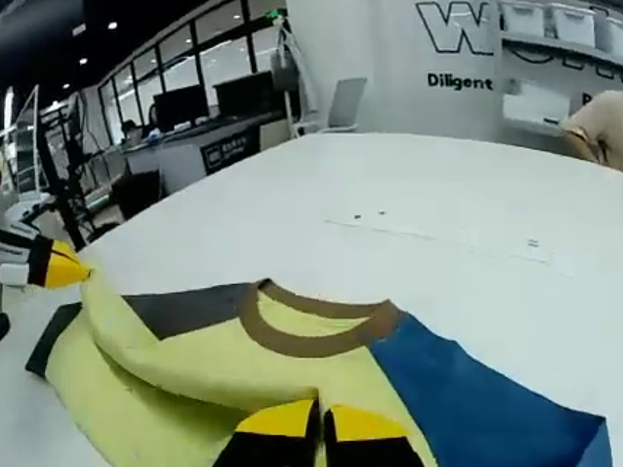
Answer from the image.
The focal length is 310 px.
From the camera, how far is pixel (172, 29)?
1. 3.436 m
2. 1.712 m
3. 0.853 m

1.

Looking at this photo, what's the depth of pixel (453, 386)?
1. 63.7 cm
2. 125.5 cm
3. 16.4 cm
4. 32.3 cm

3.

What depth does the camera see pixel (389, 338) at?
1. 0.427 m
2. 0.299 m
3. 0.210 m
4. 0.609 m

3.

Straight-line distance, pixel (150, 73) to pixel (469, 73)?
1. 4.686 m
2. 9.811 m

1.

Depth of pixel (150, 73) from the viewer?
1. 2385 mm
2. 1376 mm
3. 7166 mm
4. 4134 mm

4.

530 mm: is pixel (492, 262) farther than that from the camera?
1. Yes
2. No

2.

